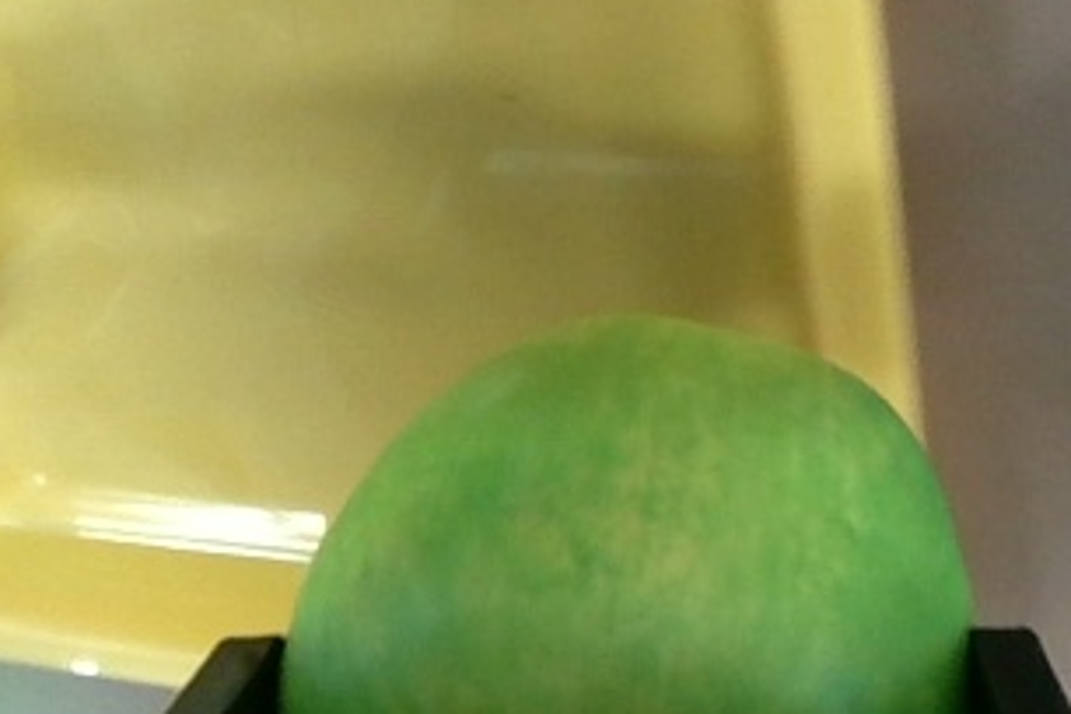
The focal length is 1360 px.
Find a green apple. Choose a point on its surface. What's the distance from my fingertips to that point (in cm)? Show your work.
Where the fingertips would meet: at (629, 673), depth: about 16.4 cm
Green apple: at (628, 649), depth: about 12.3 cm
Ahead = object depth - fingertip depth = 12.3 - 16.4 = -4.1 cm
Right of the fingertips: about 0.3 cm
Down from the fingertips: about -1.7 cm
Total distance = sqrt(ahead^2 + right^2 + down^2) = sqrt((-4.1)^2 + 0.3^2 + (-1.7)^2) = 4.4 cm
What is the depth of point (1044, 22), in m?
0.234
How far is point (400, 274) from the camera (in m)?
0.301
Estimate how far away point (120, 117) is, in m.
0.300
